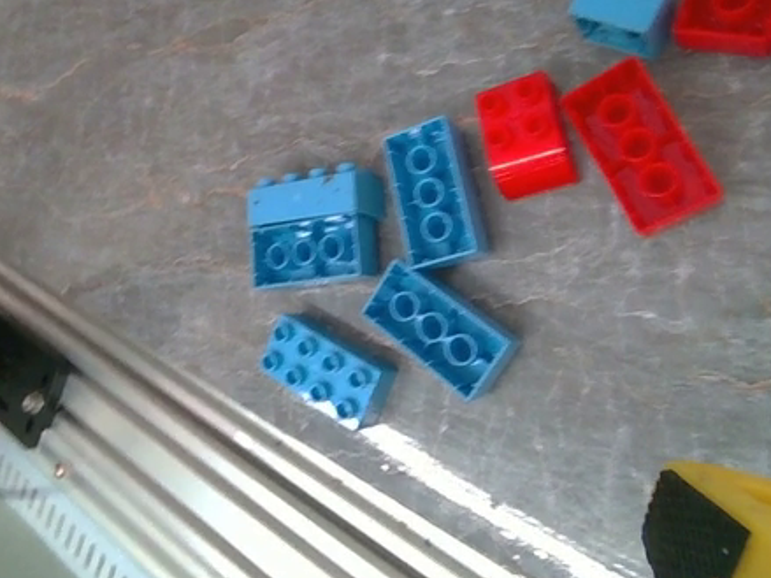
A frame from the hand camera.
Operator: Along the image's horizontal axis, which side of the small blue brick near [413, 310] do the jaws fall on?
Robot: left
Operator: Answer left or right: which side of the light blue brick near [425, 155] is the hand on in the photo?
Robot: left
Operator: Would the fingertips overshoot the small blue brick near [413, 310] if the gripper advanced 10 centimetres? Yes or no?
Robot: no
